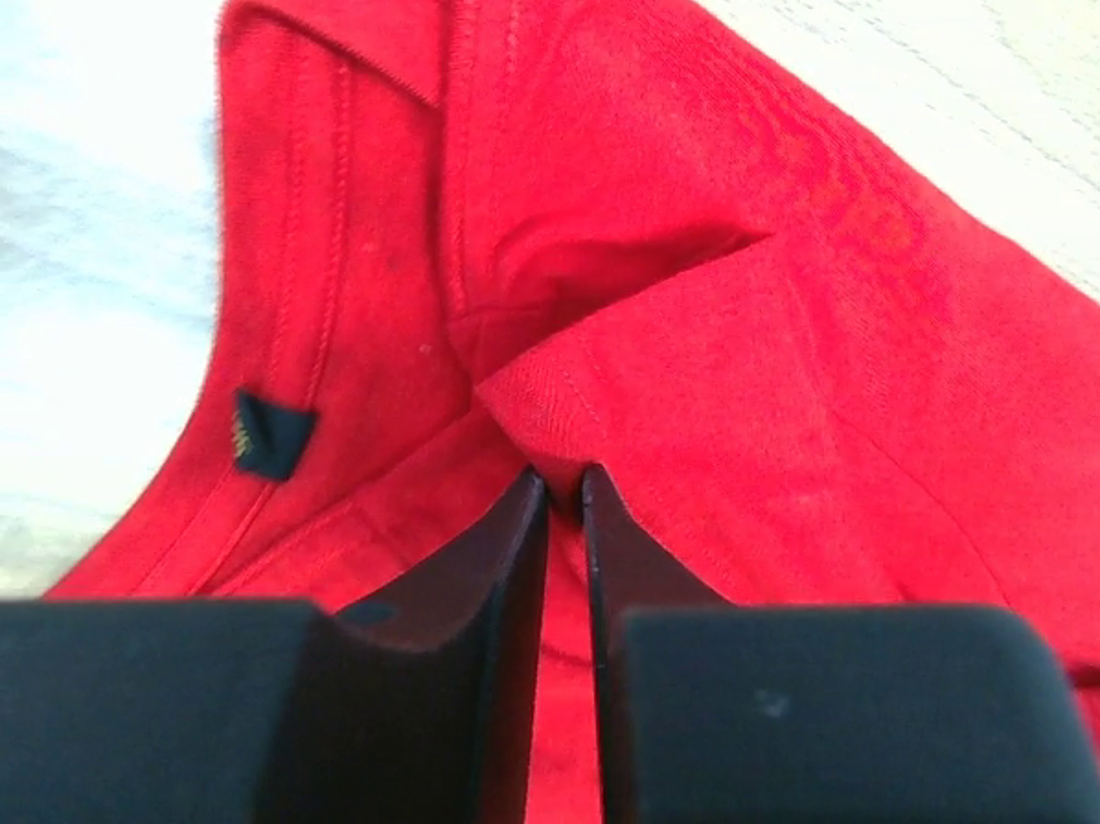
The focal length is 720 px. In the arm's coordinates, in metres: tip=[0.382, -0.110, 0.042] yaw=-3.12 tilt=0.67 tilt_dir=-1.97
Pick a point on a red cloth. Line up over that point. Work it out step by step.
Red cloth: pixel (545, 225)
Where the gripper would land: (554, 471)
Gap right in the picture ≈ 0.001 m
Gap up in the picture ≈ 0.051 m
Picture right, in the arm's axes = (cos(yaw), sin(yaw)) = (cos(-3.12), sin(-3.12)) = (-1.000, -0.022)
Picture up, in the arm's axes = (-sin(yaw), cos(yaw)) = (0.022, -1.000)
Move = gap right × picture right + gap up × picture up = 0.001 × (-1.000, -0.022) + 0.051 × (0.022, -1.000) = (0.000, -0.051) m
New position = tip + move = (0.382, -0.110) + (0.000, -0.051) = (0.382, -0.161) m
Distance to move = √(0.000² + (-0.051)²) = 0.051 m
Lined up before moving (within 0.02 m)? 0.051 ≥ 0.02, so no
